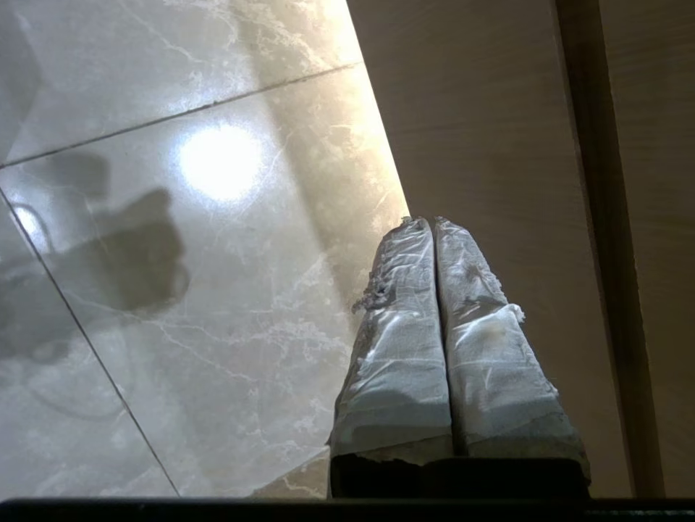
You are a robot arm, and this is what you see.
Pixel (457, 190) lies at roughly 43.2 cm from the camera.
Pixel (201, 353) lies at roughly 70.3 cm from the camera.
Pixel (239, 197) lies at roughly 68.2 cm from the camera.
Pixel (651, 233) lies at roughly 26.0 cm from the camera.
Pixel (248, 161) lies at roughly 67.8 cm from the camera.
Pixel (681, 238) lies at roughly 24.3 cm from the camera.
